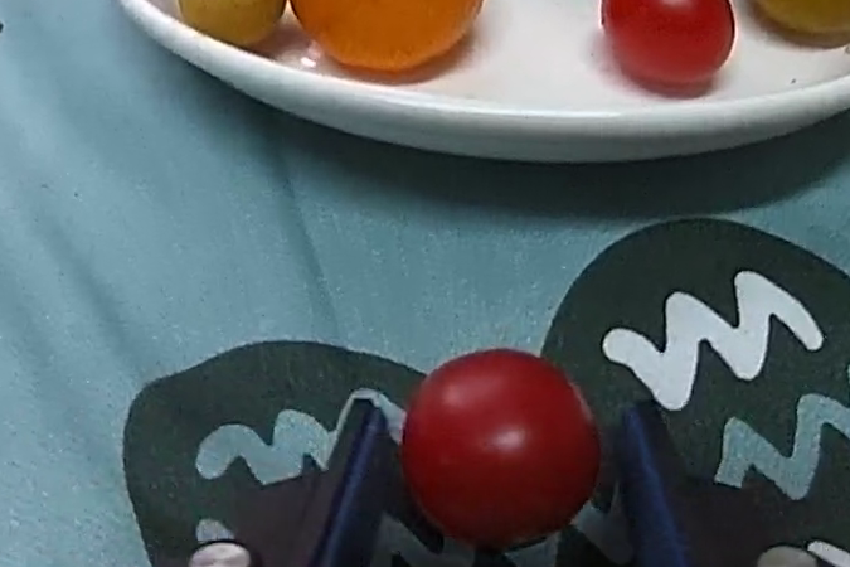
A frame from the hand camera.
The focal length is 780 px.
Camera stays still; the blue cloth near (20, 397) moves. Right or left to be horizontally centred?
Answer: right
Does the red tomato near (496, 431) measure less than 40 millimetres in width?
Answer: Yes
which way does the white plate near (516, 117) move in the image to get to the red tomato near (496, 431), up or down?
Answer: down
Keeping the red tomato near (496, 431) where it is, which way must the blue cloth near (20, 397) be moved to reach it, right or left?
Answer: right
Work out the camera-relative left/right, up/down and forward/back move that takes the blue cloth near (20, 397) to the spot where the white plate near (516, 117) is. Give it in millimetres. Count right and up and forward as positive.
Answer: [95, 51, 0]
